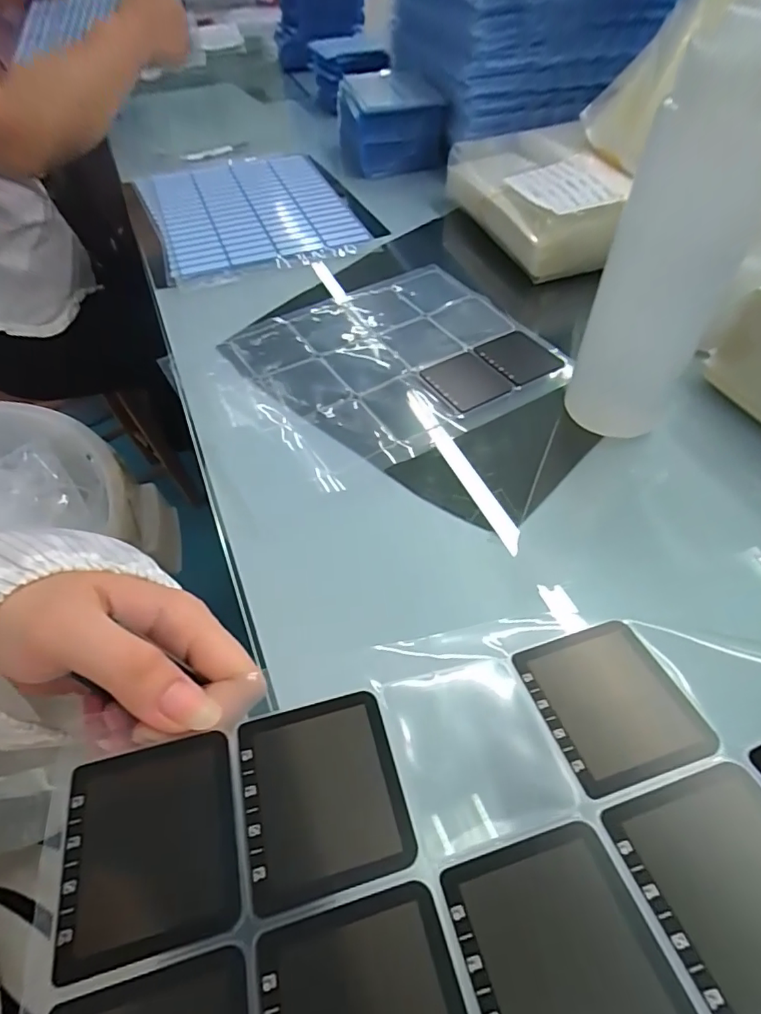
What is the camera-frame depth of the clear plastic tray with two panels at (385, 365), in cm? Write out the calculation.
Edges: (221, 344), (570, 374)
True span parallel to the image plane ≈ 27.7 cm
Span in the image = √((570 - 221)² + (374 - 344)²) = 350 px
Focal length ≈ 520 px
Depth = focal length · true span / span in the image = 520 · 27.7 / 350 = 41.2 cm
